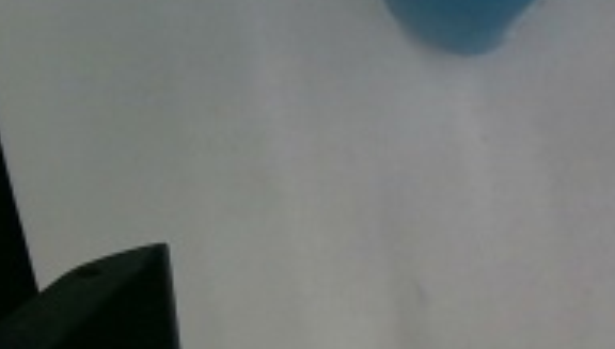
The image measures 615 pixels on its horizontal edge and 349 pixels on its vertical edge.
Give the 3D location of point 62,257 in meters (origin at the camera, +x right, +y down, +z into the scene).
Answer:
(-0.073, 0.026, 0.227)

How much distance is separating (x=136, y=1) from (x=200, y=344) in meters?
0.105

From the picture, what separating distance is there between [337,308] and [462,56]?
87mm

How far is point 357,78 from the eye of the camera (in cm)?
21.7

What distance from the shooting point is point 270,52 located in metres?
0.220

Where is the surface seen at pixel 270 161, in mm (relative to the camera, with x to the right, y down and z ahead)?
(-10, -4, 220)

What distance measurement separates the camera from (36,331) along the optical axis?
0.258ft

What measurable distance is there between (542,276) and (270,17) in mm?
116

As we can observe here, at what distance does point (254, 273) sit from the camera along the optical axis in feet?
0.722

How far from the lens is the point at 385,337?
215mm

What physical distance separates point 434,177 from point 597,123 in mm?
54

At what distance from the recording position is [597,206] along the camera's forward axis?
8.17 inches

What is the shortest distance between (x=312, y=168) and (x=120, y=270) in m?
0.128

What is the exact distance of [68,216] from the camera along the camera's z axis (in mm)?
227

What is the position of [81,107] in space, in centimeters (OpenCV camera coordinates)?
(-6.6, -2.0, 22.6)

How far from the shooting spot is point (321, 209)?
21.8 cm

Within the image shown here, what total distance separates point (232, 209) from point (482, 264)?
79mm

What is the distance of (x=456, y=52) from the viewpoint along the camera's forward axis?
20.9 cm
